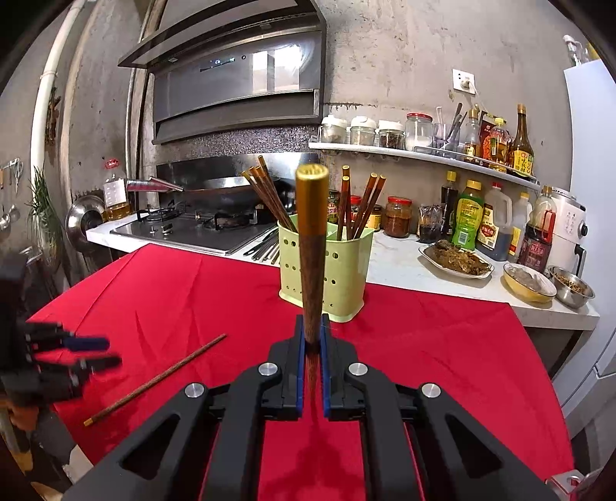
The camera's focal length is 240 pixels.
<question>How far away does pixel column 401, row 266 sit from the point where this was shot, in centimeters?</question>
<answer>Approx. 56.9cm.</answer>
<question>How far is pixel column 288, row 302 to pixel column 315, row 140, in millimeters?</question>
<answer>Approx. 652mm.</answer>
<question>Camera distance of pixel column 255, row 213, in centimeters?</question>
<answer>Approx. 76.5cm.</answer>
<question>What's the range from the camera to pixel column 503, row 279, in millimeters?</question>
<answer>Approx. 507mm.</answer>
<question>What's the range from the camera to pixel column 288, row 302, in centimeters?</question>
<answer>Approx. 40.7cm.</answer>
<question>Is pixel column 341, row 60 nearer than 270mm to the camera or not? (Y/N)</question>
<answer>N.</answer>
